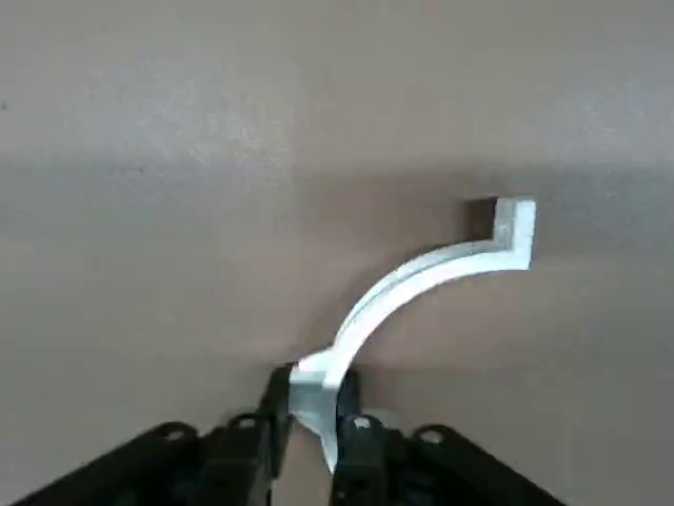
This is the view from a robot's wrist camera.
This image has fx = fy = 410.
Camera-to-spot at 115,253 range in inches? No need to be exact.
6 inches

How far away does the spot at 285,468 sit from the point where this was shot in inches? No need to be exact.
7 inches

So how far away from us is the spot at 281,425 in this picture in inches? No need to be exact.
5 inches

How far does the spot at 102,164 lie from the point of view of this shot in inches? No need to be exact.
6 inches

